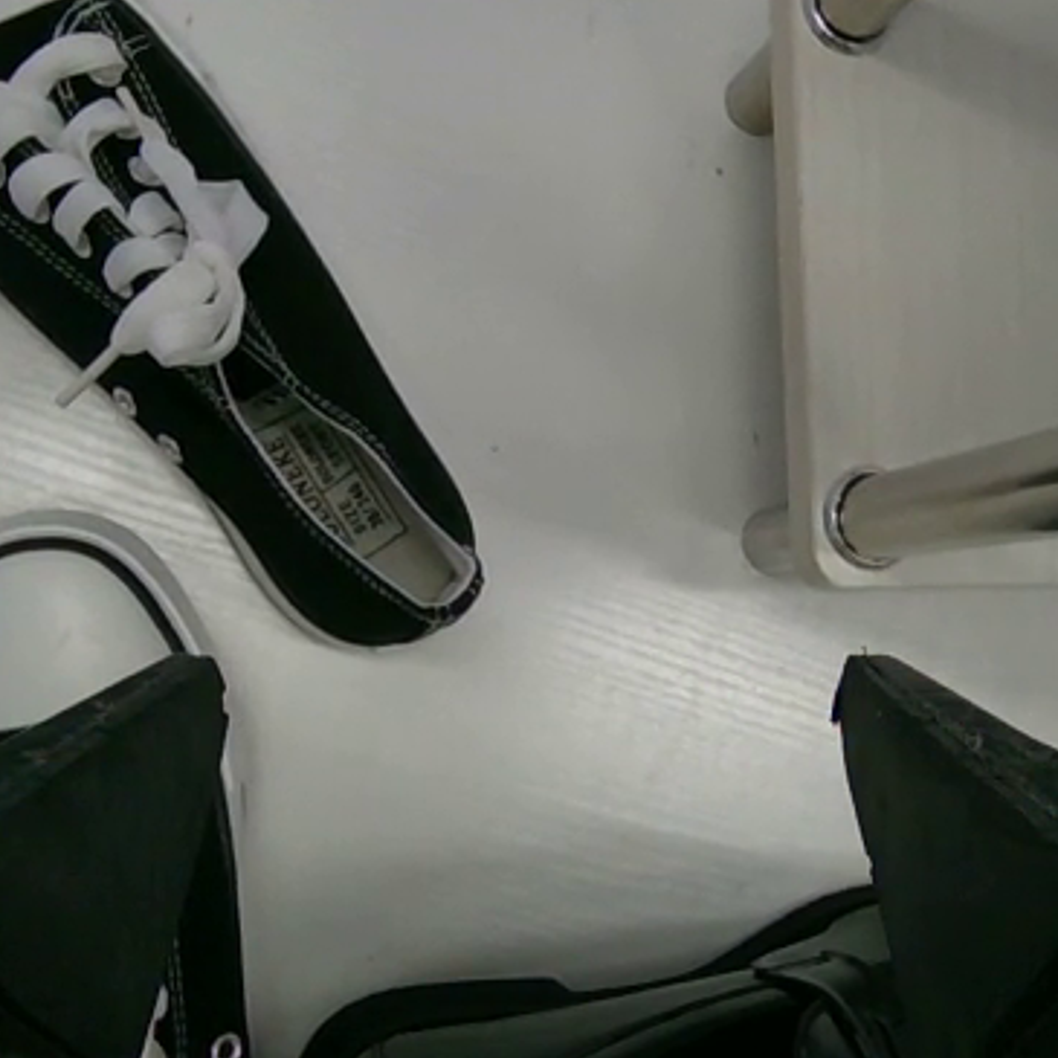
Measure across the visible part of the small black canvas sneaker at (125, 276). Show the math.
Real size: about 7.6 cm
Endpoints: (48, 335), (263, 173)
Size in pixels = sqrt((263 - 48)^2 + (335 - 173)^2) = 269 px
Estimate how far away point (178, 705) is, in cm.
13.2
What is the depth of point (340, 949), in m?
0.35
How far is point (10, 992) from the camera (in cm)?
9.3
